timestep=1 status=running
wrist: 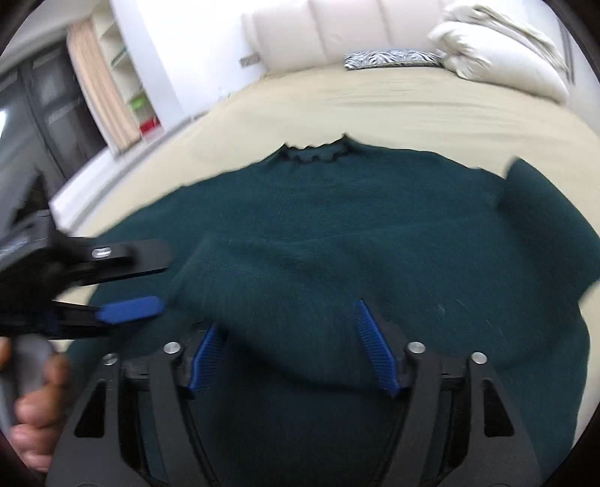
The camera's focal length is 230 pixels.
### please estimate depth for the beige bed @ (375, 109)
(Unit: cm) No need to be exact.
I'd say 48 cm.

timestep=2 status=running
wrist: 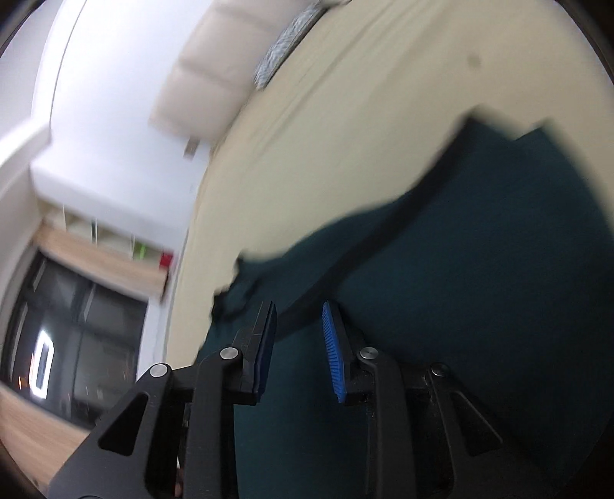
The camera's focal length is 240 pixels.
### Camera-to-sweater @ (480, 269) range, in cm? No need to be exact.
I'd estimate 7 cm.

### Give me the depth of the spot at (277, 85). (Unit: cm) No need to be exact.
Somewhere near 61 cm.

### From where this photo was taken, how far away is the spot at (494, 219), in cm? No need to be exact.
Close to 7 cm.

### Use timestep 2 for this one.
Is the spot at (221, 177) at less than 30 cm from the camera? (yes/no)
No

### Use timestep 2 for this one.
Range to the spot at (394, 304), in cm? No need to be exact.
About 9 cm from the camera.

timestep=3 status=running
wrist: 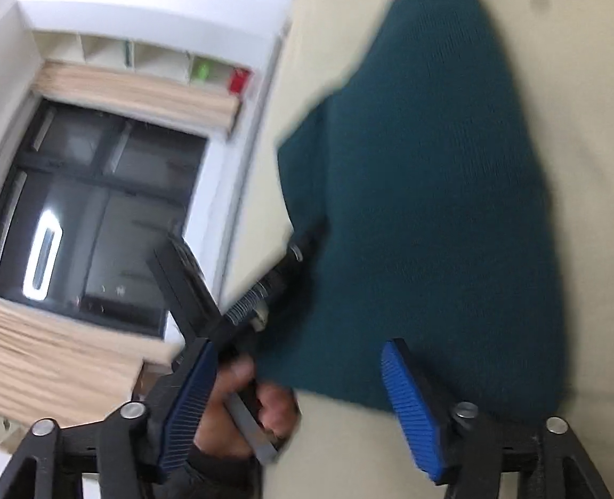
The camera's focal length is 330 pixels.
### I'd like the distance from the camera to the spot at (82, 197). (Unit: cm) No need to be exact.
216 cm from the camera.

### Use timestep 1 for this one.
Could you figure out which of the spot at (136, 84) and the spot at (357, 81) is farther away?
My answer is the spot at (136, 84).

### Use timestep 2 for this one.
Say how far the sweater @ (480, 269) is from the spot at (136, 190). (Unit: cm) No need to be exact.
Roughly 234 cm in a straight line.

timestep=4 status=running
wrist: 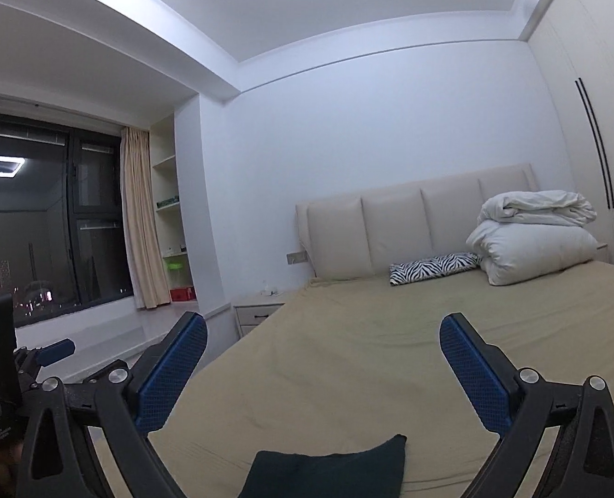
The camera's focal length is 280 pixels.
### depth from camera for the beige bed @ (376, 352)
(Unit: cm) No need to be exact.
Around 87 cm.

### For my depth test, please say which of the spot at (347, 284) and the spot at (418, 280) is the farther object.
The spot at (347, 284).

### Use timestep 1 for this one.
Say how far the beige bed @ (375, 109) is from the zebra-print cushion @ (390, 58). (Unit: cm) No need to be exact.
roughly 88 cm

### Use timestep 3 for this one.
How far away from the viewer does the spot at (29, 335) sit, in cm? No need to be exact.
About 151 cm.

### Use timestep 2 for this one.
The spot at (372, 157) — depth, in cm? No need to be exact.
About 13 cm.

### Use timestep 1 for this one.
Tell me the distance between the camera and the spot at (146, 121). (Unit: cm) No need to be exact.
180 cm from the camera.

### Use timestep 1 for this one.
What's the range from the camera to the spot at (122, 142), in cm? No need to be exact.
It's roughly 172 cm from the lens.

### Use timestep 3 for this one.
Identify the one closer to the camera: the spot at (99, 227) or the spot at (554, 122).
The spot at (554, 122) is closest.

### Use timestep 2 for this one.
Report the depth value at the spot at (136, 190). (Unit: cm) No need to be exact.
Approximately 173 cm.

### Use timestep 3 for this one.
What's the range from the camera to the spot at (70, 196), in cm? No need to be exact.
I'd say 212 cm.

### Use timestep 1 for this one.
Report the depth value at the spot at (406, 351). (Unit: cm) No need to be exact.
Roughly 7 cm from the viewpoint.

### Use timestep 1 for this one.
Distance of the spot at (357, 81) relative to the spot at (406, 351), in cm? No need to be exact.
Straight line: 100 cm.

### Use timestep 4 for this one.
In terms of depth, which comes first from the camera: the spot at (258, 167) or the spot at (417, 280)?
That's the spot at (417, 280).

